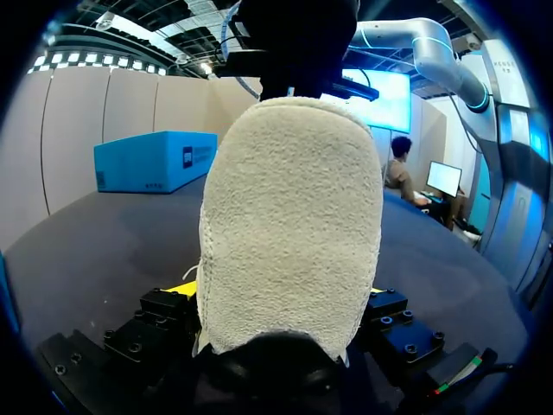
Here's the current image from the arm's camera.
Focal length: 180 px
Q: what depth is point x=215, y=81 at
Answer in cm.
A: about 211.9 cm
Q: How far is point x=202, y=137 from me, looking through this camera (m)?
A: about 0.506 m
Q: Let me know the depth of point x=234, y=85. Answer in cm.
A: about 206.8 cm
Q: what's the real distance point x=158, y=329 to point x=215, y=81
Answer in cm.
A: about 298.9 cm
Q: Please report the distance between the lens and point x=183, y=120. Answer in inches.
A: about 82.5 in
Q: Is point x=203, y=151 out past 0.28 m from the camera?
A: yes
